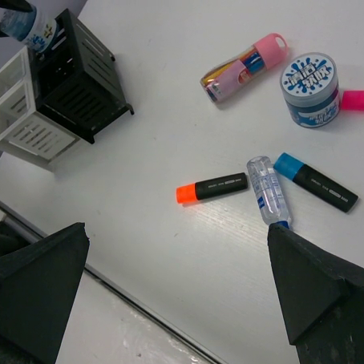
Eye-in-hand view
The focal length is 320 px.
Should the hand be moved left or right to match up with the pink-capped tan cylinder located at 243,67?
Right for the pink-capped tan cylinder located at 243,67.
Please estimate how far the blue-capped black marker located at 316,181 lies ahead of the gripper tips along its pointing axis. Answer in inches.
6.6 inches along the approach axis.
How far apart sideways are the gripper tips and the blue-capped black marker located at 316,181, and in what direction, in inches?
Around 6.1 inches right.
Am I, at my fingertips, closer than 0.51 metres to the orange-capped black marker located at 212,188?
Yep
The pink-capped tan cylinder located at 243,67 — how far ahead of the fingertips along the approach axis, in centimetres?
Approximately 35.0 centimetres.
